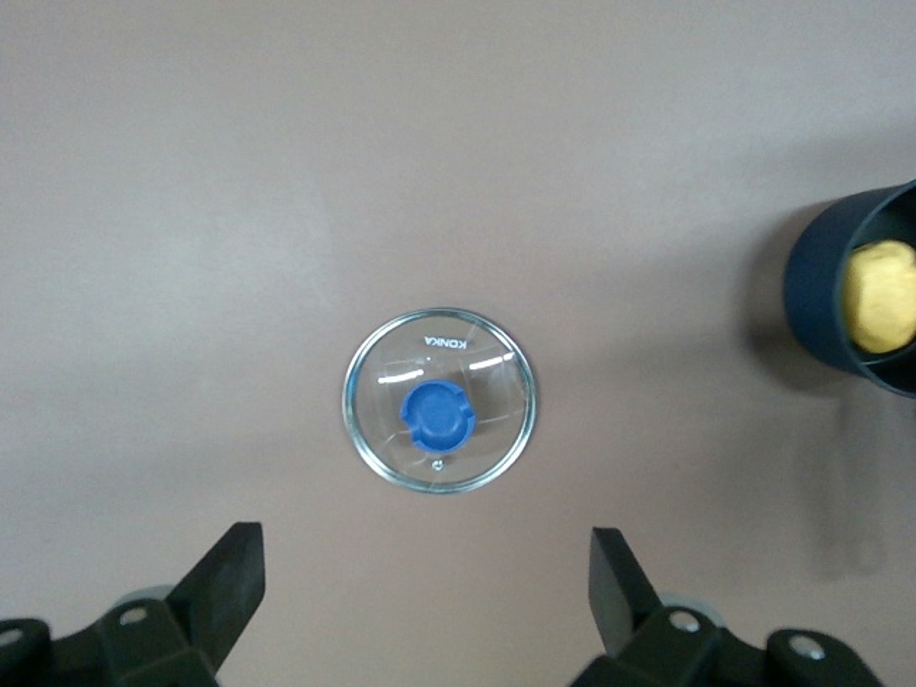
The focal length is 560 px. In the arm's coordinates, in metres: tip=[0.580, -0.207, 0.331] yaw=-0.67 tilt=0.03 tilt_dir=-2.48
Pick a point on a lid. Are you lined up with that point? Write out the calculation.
Lid: at (440, 401)
Spot straight below the gripper: (452, 384)
Error right in the image ≈ -0.010 m
Error up in the image ≈ -0.014 m
Image right, in the arm's axes = (cos(yaw), sin(yaw)) = (cos(-0.67), sin(-0.67)) = (0.784, -0.621)
Image up, in the arm's axes = (-sin(yaw), cos(yaw)) = (0.621, 0.784)
Move = error right × image right + error up × image up = -0.010 × (0.784, -0.621) + (-0.014) × (0.621, 0.784) = (-0.017, -0.005) m
New position = tip + move = (0.580, -0.207) + (-0.017, -0.005) = (0.563, -0.212) m
Distance to move = √((-0.017)² + (-0.005)²) = 0.018 m
Lined up (within 0.02 m)? 0.018 < 0.02, so yes
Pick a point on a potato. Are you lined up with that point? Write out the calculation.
Potato: at (879, 282)
Spot straight below the gripper: (452, 384)
Error right in the image ≈ 0.334 m
Error up in the image ≈ 0.076 m
Image right, in the arm's axes = (cos(yaw), sin(yaw)) = (cos(-0.67), sin(-0.67)) = (0.784, -0.621)
Image up, in the arm's axes = (-sin(yaw), cos(yaw)) = (0.621, 0.784)
Move = error right × image right + error up × image up = 0.334 × (0.784, -0.621) + 0.076 × (0.621, 0.784) = (0.309, -0.148) m
New position = tip + move = (0.580, -0.207) + (0.309, -0.148) = (0.889, -0.355) m
Distance to move = √(0.309² + (-0.148)²) = 0.343 m
Lined up (within 0.02 m)? 0.343 ≥ 0.02, so no
